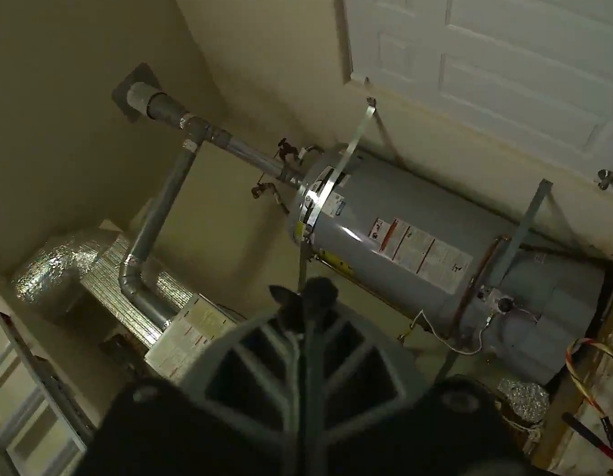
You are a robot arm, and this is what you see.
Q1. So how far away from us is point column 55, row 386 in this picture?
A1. 1.7 m

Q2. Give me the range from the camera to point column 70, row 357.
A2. 2.0 m

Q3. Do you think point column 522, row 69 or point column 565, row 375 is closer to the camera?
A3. point column 522, row 69

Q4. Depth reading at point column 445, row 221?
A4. 2.0 m

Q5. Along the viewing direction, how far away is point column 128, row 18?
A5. 2.1 m

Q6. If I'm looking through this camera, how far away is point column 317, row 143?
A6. 2.7 m

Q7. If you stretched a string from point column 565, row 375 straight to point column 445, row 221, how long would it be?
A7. 0.8 m

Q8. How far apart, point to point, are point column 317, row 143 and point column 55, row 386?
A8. 1.9 m

